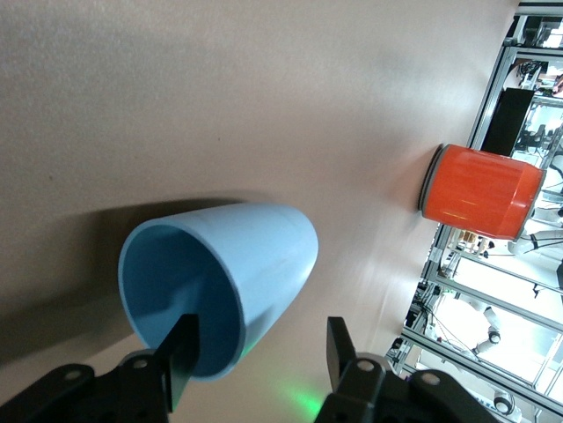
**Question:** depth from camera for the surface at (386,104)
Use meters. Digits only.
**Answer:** 0.398

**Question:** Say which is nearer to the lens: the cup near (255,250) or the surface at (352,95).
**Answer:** cup near (255,250)

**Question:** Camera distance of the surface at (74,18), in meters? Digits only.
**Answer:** 0.118

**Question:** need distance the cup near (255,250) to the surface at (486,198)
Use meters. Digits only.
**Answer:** 0.673

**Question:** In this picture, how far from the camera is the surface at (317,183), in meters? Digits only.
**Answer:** 0.316

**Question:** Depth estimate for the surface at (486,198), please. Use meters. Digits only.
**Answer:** 0.681

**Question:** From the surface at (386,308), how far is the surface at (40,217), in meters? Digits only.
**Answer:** 0.859

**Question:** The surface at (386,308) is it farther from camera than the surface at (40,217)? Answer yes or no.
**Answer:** yes

